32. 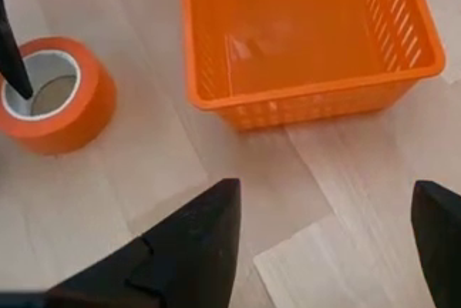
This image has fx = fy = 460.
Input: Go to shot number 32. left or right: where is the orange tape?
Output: left
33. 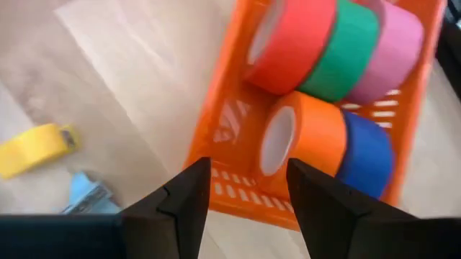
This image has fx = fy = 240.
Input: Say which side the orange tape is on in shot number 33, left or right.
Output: right
